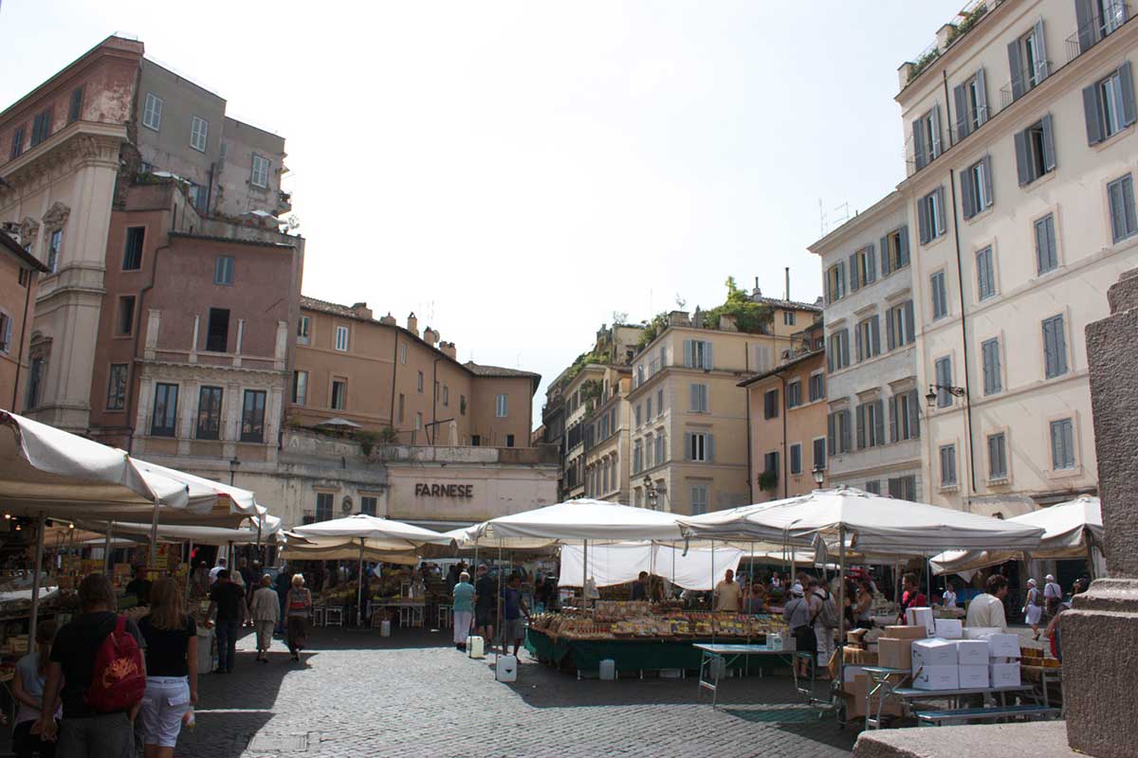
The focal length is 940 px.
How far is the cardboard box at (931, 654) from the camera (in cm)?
810.2
